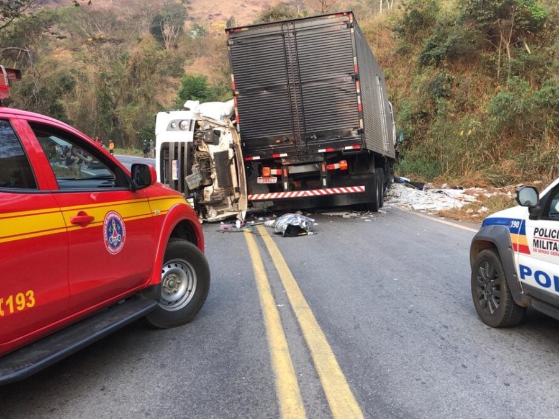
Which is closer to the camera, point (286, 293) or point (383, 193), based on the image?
point (286, 293)

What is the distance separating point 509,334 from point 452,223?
662 cm

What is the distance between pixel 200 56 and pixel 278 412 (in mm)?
77508

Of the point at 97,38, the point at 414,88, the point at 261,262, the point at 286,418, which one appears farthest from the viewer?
the point at 97,38

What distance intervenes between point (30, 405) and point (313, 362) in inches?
74.3

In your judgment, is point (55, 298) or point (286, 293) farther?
point (286, 293)

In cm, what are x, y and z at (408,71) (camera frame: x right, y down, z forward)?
(639, -684, 2460)

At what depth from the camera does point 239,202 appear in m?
11.2

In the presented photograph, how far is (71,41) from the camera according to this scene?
74363 mm

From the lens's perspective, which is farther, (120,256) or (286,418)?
(120,256)

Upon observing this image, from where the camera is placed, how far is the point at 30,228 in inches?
122

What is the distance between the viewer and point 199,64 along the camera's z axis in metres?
74.2

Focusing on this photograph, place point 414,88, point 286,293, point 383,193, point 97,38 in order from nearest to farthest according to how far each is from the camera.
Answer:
point 286,293 → point 383,193 → point 414,88 → point 97,38

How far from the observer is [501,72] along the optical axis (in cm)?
1995

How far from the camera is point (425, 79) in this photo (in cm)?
2145

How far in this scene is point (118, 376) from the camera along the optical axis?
3.72 m

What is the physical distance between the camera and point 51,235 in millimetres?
3237

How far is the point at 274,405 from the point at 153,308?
147cm

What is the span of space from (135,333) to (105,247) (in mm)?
1223

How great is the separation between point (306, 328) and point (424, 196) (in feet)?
36.3

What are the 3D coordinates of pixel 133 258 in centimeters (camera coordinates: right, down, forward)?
(-113, 38, 400)

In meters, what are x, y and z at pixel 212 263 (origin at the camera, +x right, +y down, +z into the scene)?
(-0.95, 0.78, 7.34)

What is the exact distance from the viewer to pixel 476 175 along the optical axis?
16650mm
